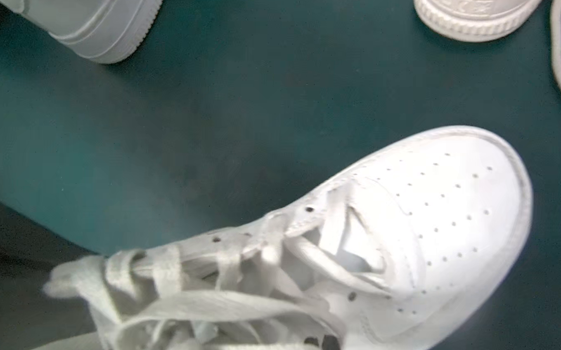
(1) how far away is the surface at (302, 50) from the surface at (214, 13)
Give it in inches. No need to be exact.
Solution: About 4in.
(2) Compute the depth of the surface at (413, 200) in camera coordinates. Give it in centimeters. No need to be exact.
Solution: About 12cm.
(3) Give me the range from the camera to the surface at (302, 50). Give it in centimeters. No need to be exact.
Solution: About 23cm.
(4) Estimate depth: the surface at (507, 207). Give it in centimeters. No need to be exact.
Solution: About 12cm.
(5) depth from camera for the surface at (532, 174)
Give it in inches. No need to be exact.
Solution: About 6in.
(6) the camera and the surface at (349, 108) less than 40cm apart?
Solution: Yep.
